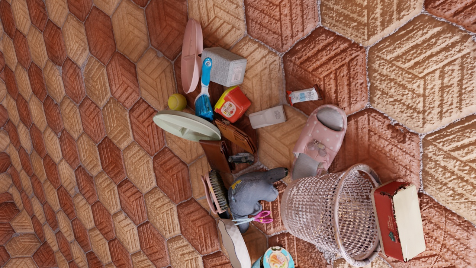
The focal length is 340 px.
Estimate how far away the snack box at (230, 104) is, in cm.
103.4
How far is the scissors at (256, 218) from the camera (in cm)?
107.3
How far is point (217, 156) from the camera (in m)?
1.128
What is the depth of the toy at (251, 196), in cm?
106.7
